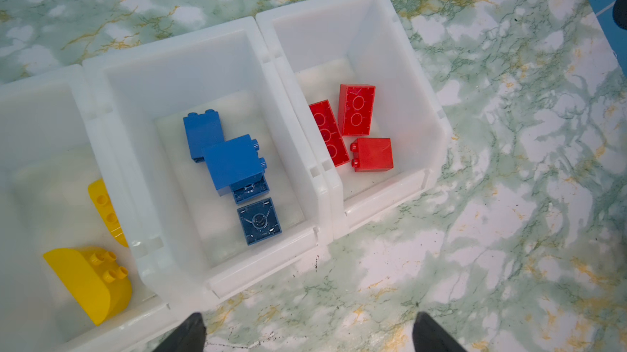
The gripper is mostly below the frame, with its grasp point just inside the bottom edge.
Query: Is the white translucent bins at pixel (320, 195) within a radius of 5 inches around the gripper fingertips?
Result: Yes.
